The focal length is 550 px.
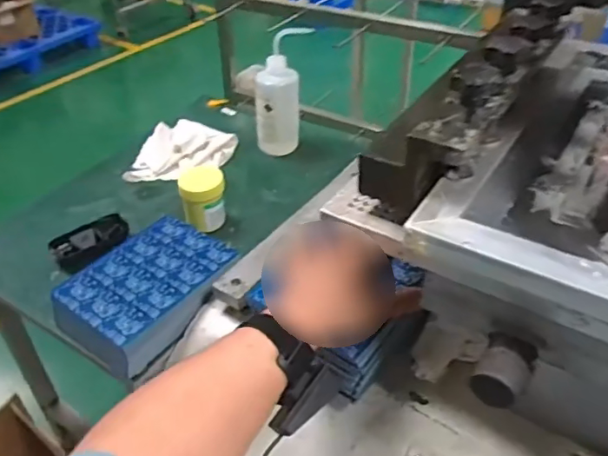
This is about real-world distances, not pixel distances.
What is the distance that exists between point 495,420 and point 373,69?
1.852 metres

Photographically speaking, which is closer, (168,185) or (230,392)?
(230,392)

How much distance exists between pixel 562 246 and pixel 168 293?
1.357 feet

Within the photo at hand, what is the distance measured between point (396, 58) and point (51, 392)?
1.725m

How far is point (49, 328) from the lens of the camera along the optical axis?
0.663 meters

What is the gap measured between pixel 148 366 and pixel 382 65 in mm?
1820

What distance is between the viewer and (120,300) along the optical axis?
62.7cm

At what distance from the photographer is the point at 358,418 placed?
1.862 feet

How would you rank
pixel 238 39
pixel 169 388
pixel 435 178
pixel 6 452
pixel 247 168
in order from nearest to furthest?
pixel 169 388 < pixel 435 178 < pixel 247 168 < pixel 6 452 < pixel 238 39

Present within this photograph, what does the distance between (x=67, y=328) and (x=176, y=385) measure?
337mm

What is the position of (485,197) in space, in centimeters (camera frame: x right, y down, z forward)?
(14.8, -2.5, 46.3)

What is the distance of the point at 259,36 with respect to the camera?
1679 mm

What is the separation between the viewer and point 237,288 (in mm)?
633

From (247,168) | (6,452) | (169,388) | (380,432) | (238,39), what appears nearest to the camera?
(169,388)

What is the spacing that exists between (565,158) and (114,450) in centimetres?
44.0

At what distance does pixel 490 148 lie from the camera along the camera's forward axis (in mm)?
490

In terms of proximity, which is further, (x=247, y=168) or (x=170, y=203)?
(x=247, y=168)

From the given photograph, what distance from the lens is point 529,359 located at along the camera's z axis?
0.428 m

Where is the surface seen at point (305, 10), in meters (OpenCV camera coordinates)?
(0.002, -0.571, 1.447)

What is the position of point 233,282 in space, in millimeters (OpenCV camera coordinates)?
(-83, 64, 635)

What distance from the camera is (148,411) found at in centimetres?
35.7

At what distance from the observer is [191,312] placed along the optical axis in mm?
653
